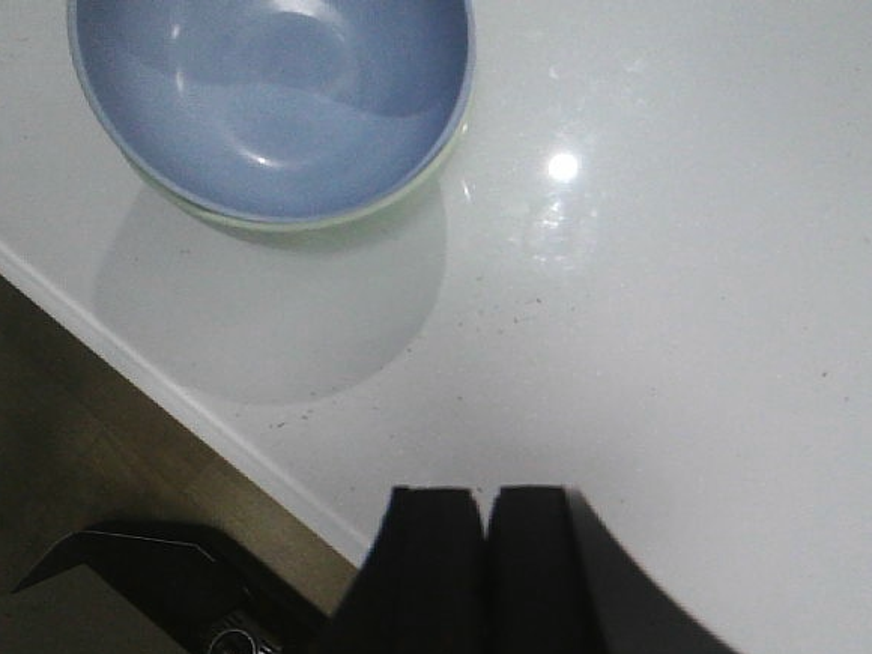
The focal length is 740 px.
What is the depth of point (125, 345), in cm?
30.2
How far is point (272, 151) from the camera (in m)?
0.325
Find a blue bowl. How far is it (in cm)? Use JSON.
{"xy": [281, 113], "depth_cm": 33.1}
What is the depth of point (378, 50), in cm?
32.2
